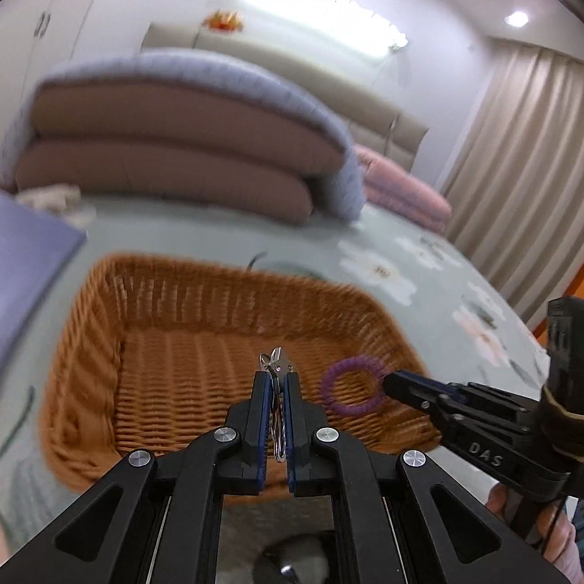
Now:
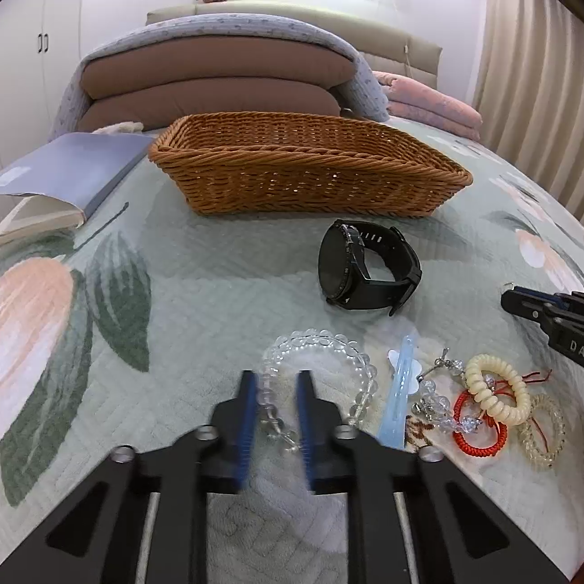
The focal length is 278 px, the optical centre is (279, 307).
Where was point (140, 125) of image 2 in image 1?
[76, 192]
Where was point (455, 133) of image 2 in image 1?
[421, 225]
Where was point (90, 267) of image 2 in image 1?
[9, 516]
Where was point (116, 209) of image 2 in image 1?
[21, 402]
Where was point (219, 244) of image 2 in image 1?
hidden
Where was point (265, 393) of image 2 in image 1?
out of view
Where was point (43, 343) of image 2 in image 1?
out of view
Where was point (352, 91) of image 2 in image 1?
[331, 185]
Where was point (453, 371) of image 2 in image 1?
out of view
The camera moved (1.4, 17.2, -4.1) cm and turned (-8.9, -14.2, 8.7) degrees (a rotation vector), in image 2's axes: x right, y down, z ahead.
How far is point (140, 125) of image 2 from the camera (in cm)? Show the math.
In image 1: (76, 192)
Lens distortion: too large to triangulate
Depth by eye ~ 40.6 cm
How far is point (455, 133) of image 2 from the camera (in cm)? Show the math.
In image 1: (421, 225)
Lens distortion: too large to triangulate
Depth by eye ~ 100.6 cm
